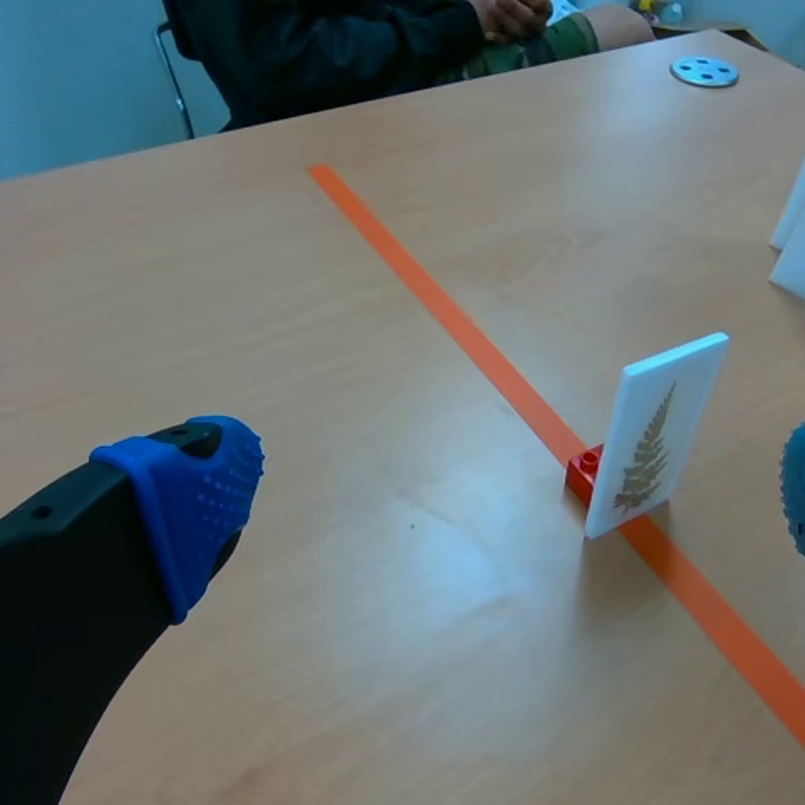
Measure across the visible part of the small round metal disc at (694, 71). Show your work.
Physical size ≈ 7.0 cm
Edges: (671, 71), (737, 71)
Apparent size = 737 − 671 = 66 px
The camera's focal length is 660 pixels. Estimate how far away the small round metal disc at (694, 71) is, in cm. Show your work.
Distance = focal length × physical size / apparent size = 660 × 7.0 / 66 = 70.0 cm
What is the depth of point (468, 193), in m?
0.522
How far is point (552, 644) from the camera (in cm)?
29.4
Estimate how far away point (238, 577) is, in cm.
30.9
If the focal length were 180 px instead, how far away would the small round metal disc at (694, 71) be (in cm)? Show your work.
Distance = focal length × physical size / apparent size = 180 × 7.0 / 66 = 19.1 cm
